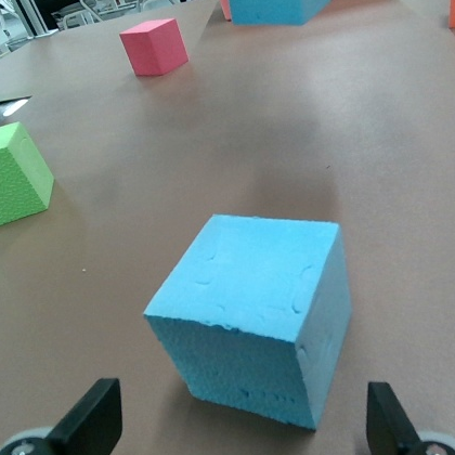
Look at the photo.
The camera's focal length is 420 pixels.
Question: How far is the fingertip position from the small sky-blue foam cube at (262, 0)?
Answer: approximately 264 millimetres

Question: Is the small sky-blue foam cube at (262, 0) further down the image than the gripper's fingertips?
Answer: no

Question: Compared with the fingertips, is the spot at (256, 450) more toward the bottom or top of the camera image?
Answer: bottom

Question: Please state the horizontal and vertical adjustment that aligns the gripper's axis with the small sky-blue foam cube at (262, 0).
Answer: 3 millimetres right, 212 millimetres up

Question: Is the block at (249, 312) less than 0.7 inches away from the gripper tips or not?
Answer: no

